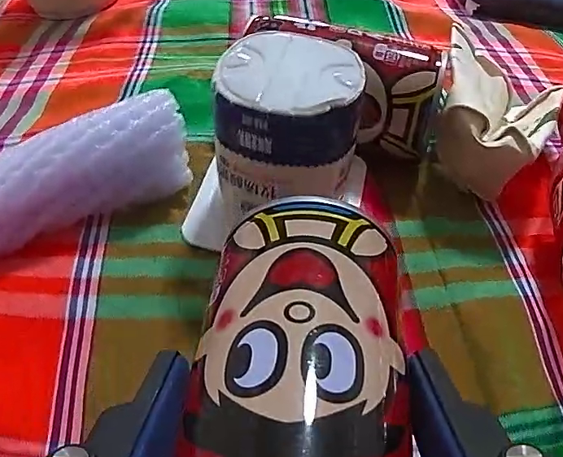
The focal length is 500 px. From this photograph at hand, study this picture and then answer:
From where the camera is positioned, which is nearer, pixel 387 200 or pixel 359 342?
pixel 359 342

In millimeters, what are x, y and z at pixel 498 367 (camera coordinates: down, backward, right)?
(45, -146, 70)

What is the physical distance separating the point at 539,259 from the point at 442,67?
8.4 centimetres

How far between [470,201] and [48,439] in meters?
0.177

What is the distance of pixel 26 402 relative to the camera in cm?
13.0

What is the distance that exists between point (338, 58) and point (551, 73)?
20.9cm

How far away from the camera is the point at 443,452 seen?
0.265ft

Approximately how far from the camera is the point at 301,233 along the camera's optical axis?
116 millimetres

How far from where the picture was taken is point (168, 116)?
0.562 ft

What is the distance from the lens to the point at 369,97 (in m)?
0.181

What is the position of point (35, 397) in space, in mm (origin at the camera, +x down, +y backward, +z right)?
(50, -132, -74)

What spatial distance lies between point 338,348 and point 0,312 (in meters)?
0.120

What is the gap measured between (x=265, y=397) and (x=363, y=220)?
0.053 metres

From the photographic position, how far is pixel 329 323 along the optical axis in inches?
3.89

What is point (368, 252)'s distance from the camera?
0.117m

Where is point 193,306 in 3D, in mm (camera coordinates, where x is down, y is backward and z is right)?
(25, -158, -28)

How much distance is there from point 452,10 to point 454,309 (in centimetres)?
26.6

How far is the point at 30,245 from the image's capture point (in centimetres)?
16.8

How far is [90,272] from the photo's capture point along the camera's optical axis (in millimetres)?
163

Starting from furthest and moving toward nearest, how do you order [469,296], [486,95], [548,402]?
[486,95] → [469,296] → [548,402]

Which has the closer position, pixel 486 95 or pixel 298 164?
pixel 298 164

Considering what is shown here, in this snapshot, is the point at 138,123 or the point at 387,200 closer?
the point at 138,123

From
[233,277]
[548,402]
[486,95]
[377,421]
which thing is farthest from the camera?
[486,95]
